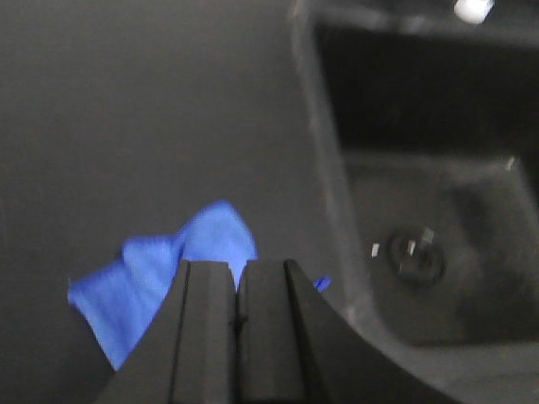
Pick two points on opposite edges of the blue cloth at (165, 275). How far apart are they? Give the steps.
Physical span ≈ 13.4 cm
Edges: (90, 327), (244, 222)
Span in pixels = √((244 - 90)² + (327 - 222)²) = 186 px
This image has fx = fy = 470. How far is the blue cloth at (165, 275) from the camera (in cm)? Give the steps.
Depth = focal length × physical span / span in pixels = 470 × 13.4 / 186 = 33.9 cm
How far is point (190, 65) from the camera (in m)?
0.502
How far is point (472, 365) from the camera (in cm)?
37.1
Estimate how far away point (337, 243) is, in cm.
41.0
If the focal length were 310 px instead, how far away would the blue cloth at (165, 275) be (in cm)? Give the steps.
Depth = focal length × physical span / span in pixels = 310 × 13.4 / 186 = 22.3 cm
